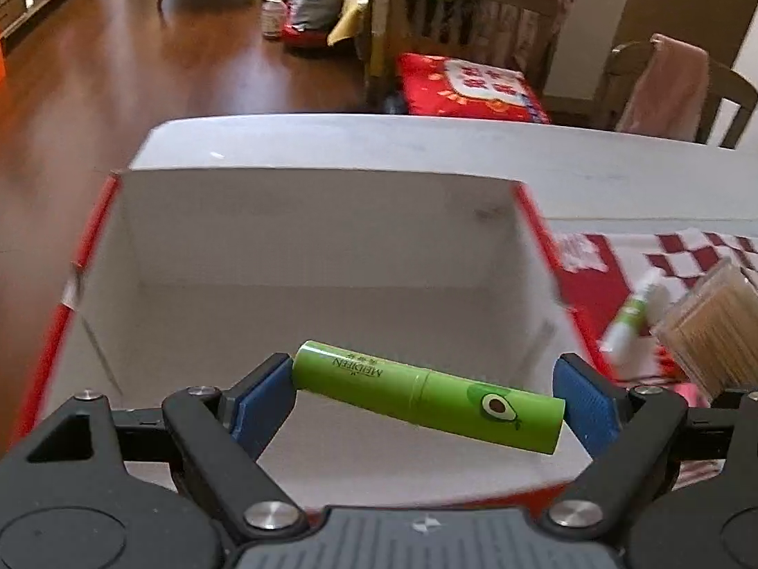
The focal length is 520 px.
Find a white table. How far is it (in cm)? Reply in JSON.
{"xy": [320, 144], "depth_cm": 53.8}
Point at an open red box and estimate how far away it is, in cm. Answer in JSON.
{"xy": [320, 255], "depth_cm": 36.9}
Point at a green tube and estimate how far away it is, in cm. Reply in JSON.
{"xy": [431, 395], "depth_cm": 13.3}
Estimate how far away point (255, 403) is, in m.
0.11
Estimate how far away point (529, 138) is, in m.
0.62
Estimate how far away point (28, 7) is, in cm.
220.7
